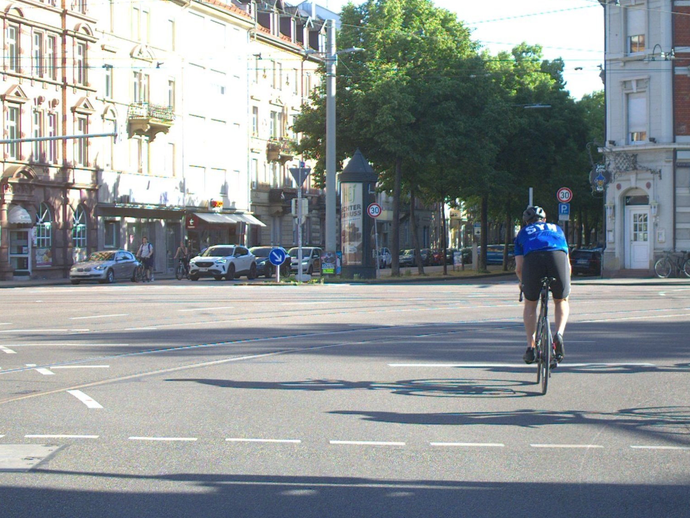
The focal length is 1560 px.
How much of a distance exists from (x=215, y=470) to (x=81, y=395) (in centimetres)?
432

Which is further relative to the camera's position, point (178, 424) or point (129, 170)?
point (129, 170)

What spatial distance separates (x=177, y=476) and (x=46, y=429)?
2280mm

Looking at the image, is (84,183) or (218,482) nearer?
(218,482)

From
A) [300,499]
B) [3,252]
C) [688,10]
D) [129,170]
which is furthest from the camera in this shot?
[129,170]

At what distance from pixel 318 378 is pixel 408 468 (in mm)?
5685

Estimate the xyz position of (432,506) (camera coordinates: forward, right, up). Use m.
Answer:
(8.58, 0.48, -1.35)

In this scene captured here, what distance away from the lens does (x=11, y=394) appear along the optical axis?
1377 centimetres

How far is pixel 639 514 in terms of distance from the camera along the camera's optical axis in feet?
27.8

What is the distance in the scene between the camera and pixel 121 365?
55.1ft

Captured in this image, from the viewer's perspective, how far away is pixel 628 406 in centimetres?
1349

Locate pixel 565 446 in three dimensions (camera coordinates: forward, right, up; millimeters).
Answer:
(11068, 1555, -1318)

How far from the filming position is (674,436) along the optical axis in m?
11.7

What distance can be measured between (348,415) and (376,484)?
3.27 metres

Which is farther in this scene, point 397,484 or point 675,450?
point 675,450

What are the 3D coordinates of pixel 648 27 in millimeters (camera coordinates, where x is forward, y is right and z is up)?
(58921, 11425, 8647)

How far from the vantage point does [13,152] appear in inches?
2648

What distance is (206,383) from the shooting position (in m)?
14.8

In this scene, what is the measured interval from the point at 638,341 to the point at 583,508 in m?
12.3

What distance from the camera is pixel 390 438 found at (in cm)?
1117

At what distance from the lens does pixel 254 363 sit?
16.9m

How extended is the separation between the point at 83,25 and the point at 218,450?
65337 mm

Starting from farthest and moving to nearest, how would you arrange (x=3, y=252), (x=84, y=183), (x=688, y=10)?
(x=84, y=183)
(x=3, y=252)
(x=688, y=10)
